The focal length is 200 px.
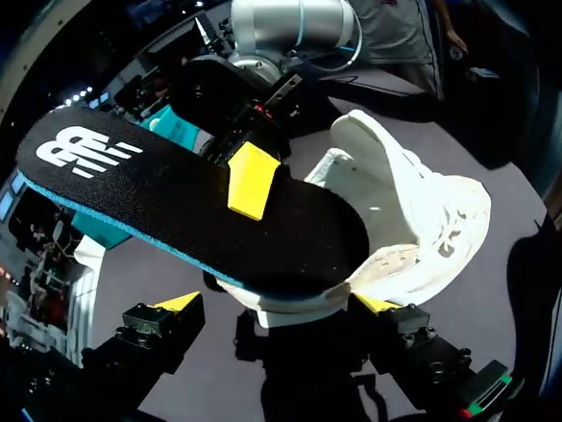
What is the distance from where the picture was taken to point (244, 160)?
0.11m

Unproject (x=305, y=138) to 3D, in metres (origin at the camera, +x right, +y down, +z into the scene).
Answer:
(0.045, -0.136, 0.365)

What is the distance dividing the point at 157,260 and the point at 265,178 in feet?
1.01

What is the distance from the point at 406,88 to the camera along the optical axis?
1.252 ft

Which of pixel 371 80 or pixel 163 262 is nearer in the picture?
pixel 163 262

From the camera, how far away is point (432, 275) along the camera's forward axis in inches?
5.20

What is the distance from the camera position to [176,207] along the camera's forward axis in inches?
3.14

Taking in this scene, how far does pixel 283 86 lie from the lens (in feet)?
0.46

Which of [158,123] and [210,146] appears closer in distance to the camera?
[210,146]

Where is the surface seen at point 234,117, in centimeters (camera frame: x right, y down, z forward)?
(-3.9, -8.0, 15.7)

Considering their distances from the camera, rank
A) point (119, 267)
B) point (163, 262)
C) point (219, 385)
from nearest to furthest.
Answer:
point (219, 385) → point (163, 262) → point (119, 267)

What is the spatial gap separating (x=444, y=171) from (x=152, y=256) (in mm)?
512

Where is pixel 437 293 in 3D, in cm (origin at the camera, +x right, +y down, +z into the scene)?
(16.1, 8.2, 14.9)

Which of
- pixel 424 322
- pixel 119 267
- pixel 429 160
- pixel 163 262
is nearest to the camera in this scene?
pixel 424 322

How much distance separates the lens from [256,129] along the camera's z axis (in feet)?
0.44

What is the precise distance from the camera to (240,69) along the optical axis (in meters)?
0.15

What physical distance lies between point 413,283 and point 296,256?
4.27 inches

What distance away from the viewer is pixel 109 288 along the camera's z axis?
317mm

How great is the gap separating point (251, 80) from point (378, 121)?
0.930ft

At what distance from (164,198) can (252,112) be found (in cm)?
10.2

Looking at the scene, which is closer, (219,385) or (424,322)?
(424,322)

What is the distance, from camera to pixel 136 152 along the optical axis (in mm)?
76

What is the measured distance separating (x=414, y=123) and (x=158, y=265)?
53.4cm
